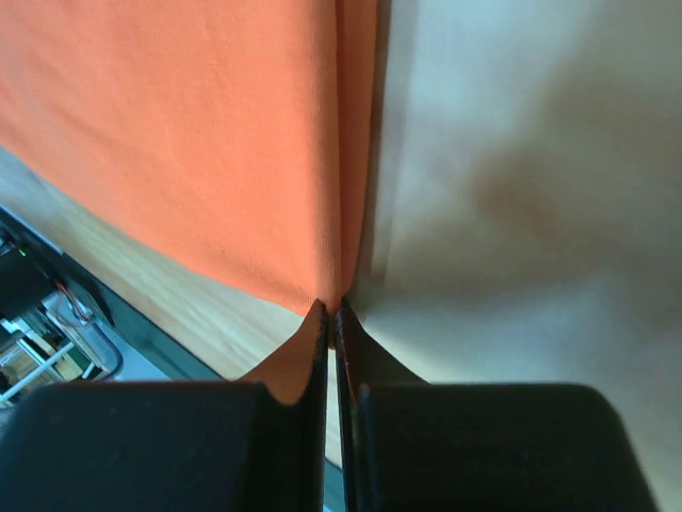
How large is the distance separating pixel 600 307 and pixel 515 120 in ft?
0.148

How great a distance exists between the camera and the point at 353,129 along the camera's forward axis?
9.5 cm

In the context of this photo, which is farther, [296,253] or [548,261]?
[296,253]

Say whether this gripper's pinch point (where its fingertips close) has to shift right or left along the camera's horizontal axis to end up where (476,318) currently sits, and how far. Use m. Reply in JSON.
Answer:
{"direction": "right", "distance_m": 0.039}

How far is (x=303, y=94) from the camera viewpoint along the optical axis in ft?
0.307

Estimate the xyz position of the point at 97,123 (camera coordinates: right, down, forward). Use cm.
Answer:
(-9.6, -5.2, 16.4)

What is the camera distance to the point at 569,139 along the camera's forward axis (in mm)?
70

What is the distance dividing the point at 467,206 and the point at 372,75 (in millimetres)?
35

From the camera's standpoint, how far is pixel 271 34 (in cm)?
8.9

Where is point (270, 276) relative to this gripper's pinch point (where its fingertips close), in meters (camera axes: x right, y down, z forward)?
(-0.023, -0.012, 0.004)

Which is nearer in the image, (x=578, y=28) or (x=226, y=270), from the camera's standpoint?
(x=578, y=28)

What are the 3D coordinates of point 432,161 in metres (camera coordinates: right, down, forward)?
(0.021, -0.020, 0.090)

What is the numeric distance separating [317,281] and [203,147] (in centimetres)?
5.6

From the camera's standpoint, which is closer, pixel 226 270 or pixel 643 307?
pixel 643 307

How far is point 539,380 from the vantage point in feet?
0.368

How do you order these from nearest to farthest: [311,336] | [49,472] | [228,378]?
[49,472] → [311,336] → [228,378]

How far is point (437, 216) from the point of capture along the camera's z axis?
0.098 metres

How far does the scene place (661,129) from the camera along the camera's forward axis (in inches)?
2.44

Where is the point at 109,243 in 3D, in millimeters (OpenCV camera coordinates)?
(-158, -7, 286)

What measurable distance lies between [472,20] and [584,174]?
0.108 feet

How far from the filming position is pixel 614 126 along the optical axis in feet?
0.214

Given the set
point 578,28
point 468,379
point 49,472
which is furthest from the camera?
point 468,379

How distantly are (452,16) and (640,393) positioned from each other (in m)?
0.092

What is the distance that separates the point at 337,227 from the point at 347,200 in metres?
0.010

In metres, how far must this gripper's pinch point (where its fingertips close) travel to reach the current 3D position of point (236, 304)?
0.081

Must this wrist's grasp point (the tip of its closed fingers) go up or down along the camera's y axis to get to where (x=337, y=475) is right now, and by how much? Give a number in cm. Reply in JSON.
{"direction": "down", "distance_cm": 13.8}

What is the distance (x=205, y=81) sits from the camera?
0.367 ft
